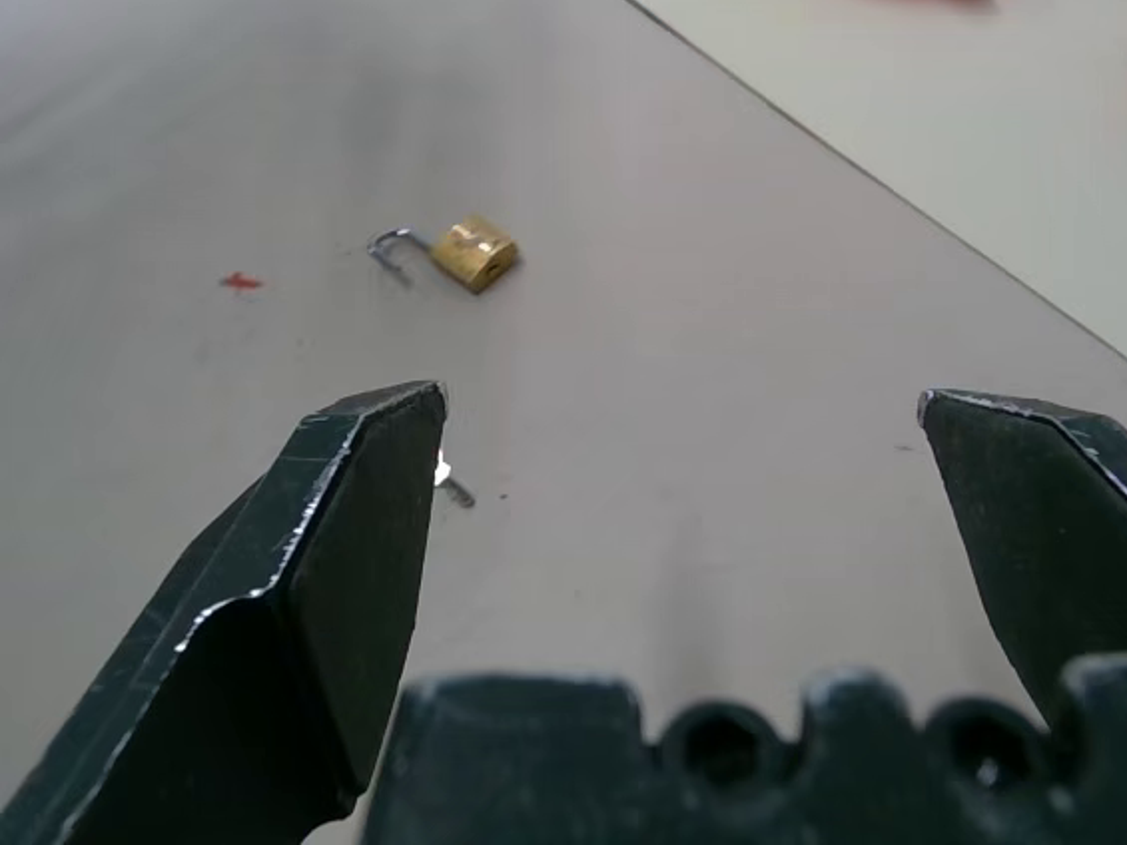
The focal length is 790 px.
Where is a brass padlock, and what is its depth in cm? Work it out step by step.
Position in the image: (475, 252)
Endpoints: (450, 227), (500, 276)
Apparent span = sqrt((500 - 450)^2 + (276 - 227)^2) = 70 px
Real span ≈ 2.5 cm
Distance from the camera = focal length * real span / apparent span = 790 * 2.5 / 70 = 28.2 cm
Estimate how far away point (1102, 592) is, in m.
0.07
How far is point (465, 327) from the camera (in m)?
0.26
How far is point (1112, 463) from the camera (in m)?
0.07
